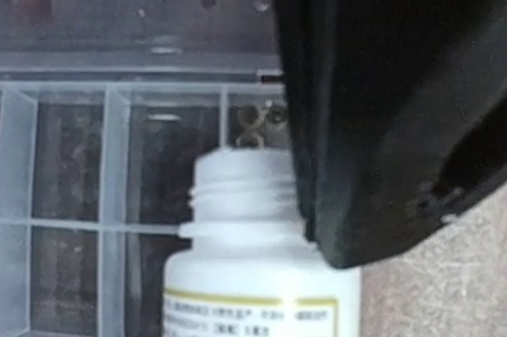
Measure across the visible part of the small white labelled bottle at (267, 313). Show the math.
Actual span ≈ 3.1 cm
Edge pixels: (163, 313), (359, 313)
Span in pixels = 359 - 163 = 196 px
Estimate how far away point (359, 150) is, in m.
0.043
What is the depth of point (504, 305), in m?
0.123
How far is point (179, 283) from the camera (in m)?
0.080
